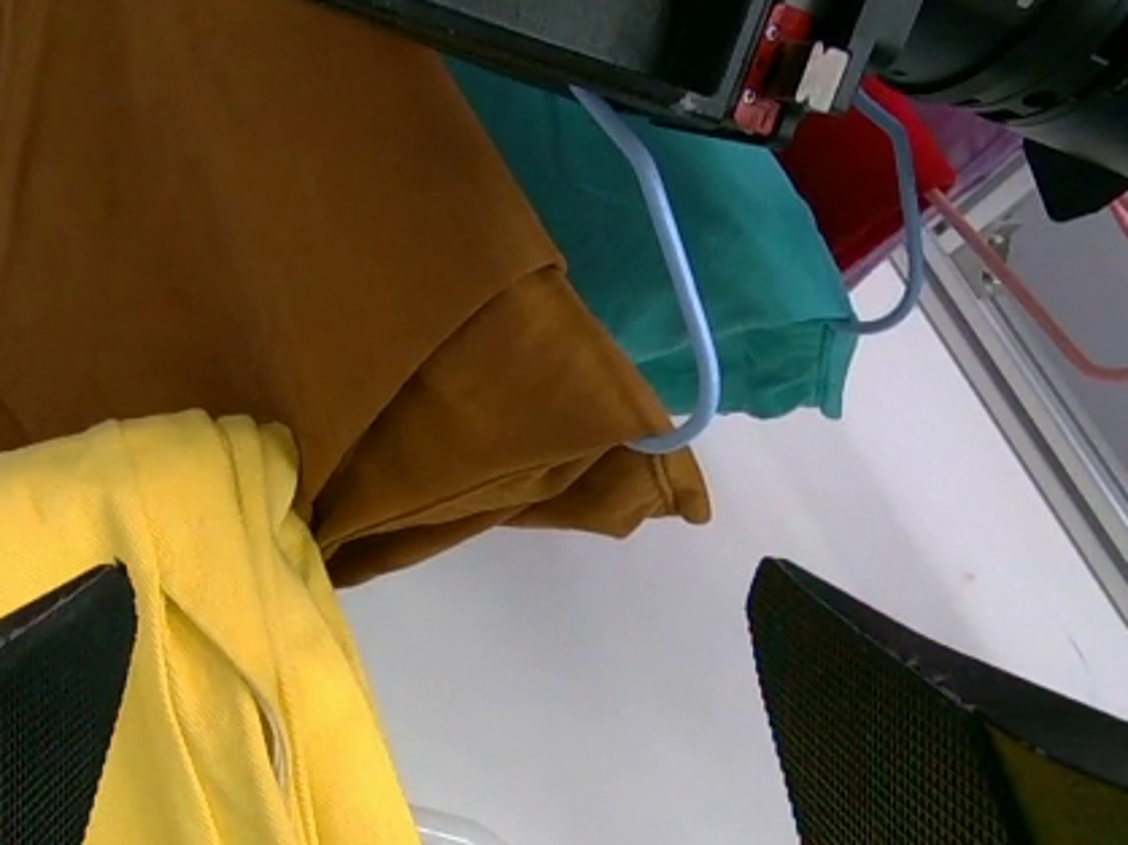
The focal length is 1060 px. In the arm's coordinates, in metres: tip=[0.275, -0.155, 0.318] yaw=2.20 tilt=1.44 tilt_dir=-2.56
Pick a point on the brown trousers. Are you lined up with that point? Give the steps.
Brown trousers: pixel (252, 209)
Spot straight below the gripper: (218, 824)
Offset right in the picture ≈ -0.022 m (as if seen from straight overhead; perspective puts the point's pixel right of the landing spot)
Offset up in the picture ≈ 0.142 m
Picture right, in the arm's axes = (cos(yaw), sin(yaw)) = (cos(2.20), sin(2.20)) = (-0.589, 0.808)
Picture up, in the arm's axes = (-sin(yaw), cos(yaw)) = (-0.808, -0.589)
Move = offset right × picture right + offset up × picture up = -0.022 × (-0.589, 0.808) + 0.142 × (-0.808, -0.589) = (-0.102, -0.101) m
Target = tip + move = (0.275, -0.155) + (-0.102, -0.101) = (0.173, -0.256) m
Distance to move = √((-0.102)² + (-0.101)²) = 0.144 m
Lined up (within 0.02 m)? 0.144 ≥ 0.02, so no
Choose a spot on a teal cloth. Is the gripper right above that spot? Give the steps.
Teal cloth: pixel (767, 274)
Spot straight below the gripper: (218, 824)
Offset right in the picture ≈ 0.110 m
Offset up in the picture ≈ 0.128 m
Picture right, in the arm's axes = (cos(yaw), sin(yaw)) = (cos(2.20), sin(2.20)) = (-0.589, 0.808)
Picture up, in the arm's axes = (-sin(yaw), cos(yaw)) = (-0.808, -0.589)
Move = offset right × picture right + offset up × picture up = 0.110 × (-0.589, 0.808) + 0.128 × (-0.808, -0.589) = (-0.168, 0.013) m
Target = tip + move = (0.275, -0.155) + (-0.168, 0.013) = (0.107, -0.142) m
Distance to move = √((-0.168)² + 0.013²) = 0.169 m
Lined up (within 0.02 m)? 0.169 ≥ 0.02, so no
